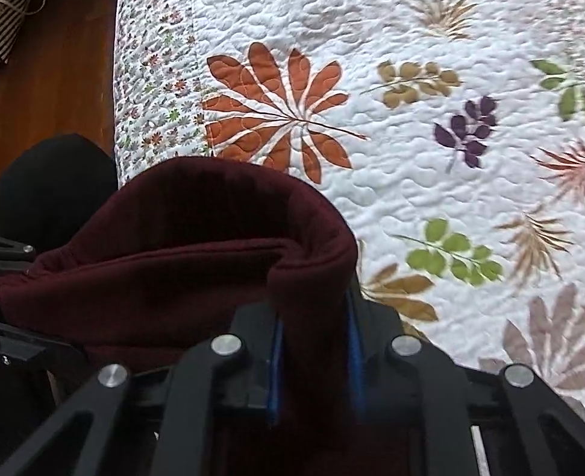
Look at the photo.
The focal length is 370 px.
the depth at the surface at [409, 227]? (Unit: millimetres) 340
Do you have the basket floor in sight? nope
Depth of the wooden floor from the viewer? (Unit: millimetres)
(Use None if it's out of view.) 971
